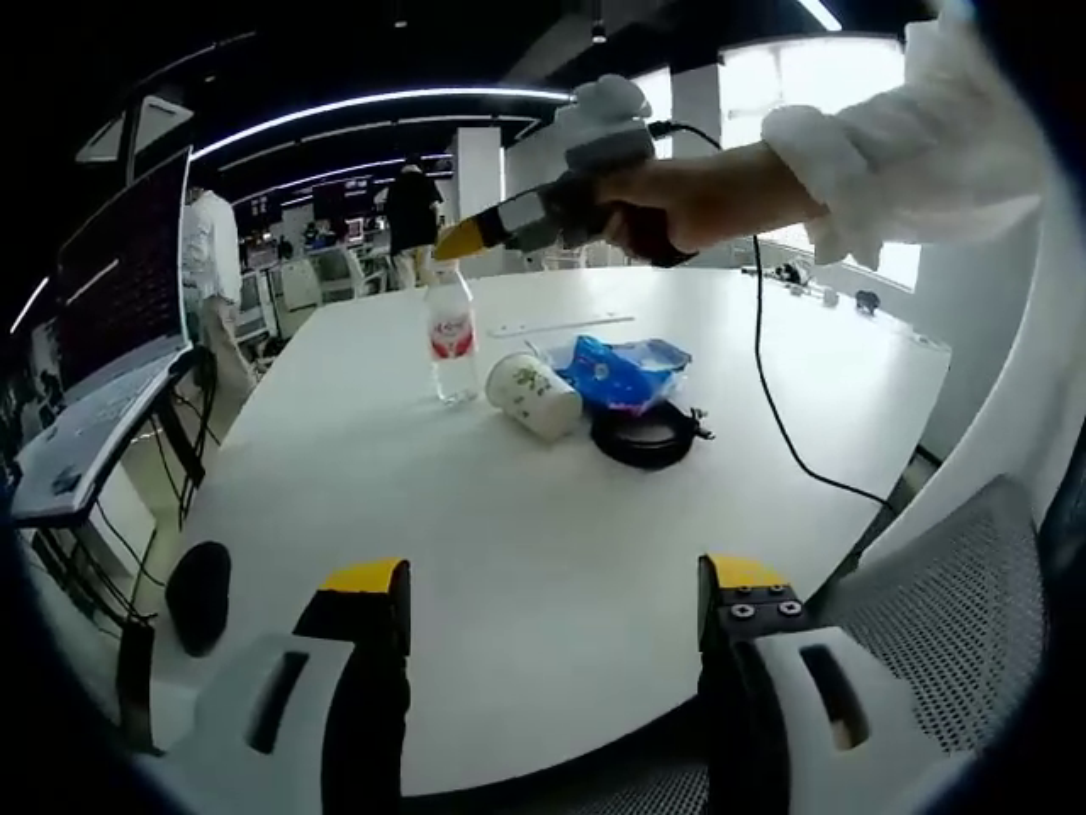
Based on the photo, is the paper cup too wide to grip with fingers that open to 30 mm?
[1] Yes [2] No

1

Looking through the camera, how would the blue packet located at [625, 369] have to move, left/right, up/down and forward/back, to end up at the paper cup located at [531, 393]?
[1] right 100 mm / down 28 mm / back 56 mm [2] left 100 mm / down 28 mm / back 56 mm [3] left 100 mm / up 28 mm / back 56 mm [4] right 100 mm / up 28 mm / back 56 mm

2

